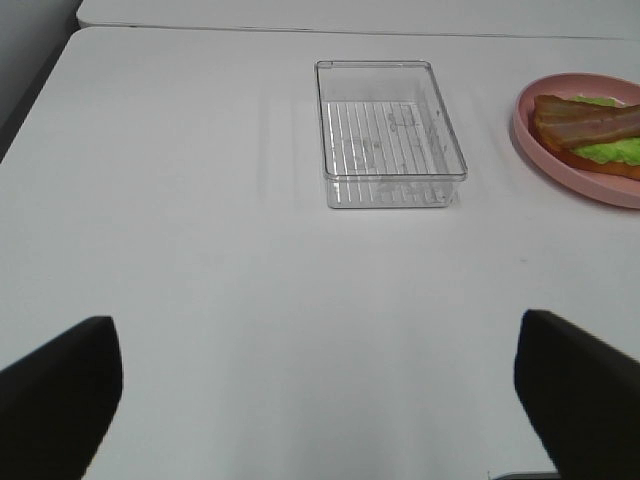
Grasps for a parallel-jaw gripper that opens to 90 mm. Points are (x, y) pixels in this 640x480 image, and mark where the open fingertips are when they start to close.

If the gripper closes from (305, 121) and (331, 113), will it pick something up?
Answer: No

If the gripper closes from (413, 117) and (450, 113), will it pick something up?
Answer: Yes

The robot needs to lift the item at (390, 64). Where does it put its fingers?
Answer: [[419, 153], [467, 150]]

